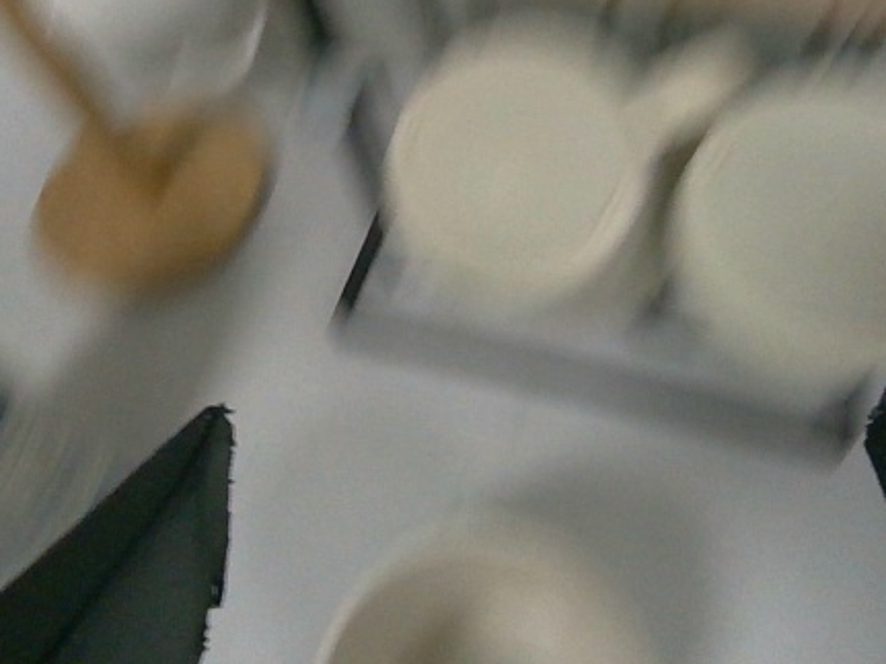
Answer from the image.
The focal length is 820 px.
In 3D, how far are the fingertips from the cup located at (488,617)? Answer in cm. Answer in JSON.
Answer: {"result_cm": 19.0}
